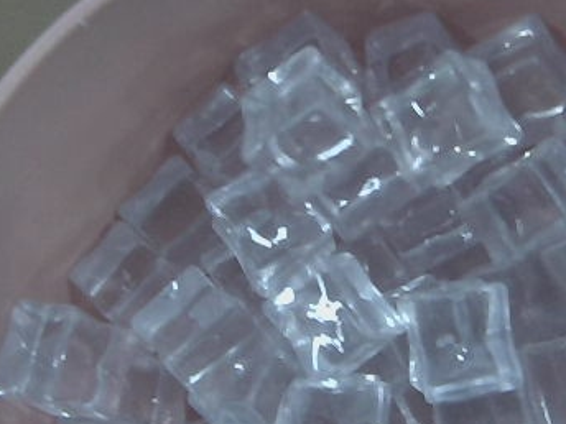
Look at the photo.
I'm checking: pixel <99, 240> further than 100mm from the camera?
=> Yes
Need depth of pixel <155, 122> from the camera.
=> Around 196mm
In the actual world, pixel <384, 188> is how far from pixel <306, 418>?
=> Around 60mm
